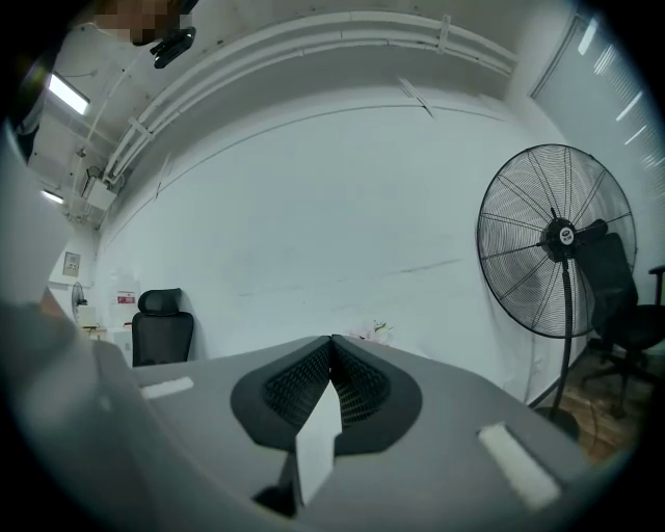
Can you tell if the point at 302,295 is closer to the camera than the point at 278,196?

yes

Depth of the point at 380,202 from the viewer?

roughly 65.3 centimeters

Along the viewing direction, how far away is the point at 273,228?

roughly 69.7 centimeters

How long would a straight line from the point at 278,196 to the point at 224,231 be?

roughly 34.7 centimeters

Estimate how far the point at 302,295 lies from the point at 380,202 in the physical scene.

roughly 52.3 centimeters

